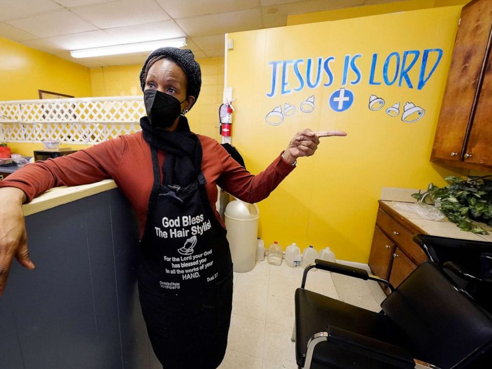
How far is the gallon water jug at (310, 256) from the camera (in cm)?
225.8
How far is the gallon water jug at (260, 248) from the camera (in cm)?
236.3
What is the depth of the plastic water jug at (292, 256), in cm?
226.6
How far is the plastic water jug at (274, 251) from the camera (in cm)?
235.2
